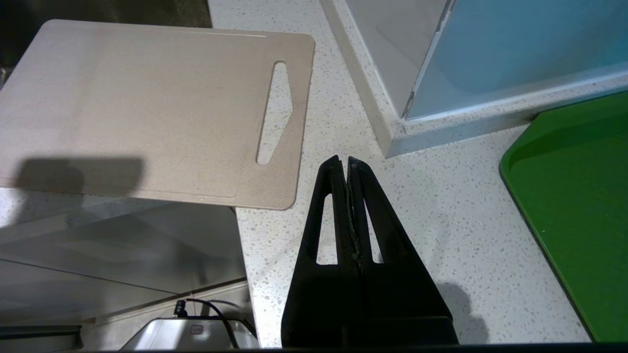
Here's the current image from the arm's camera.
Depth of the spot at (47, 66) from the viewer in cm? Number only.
46.6
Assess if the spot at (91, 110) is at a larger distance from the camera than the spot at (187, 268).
no
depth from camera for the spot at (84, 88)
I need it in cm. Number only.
45.4
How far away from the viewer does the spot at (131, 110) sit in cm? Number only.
44.3
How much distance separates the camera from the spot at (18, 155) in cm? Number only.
40.8
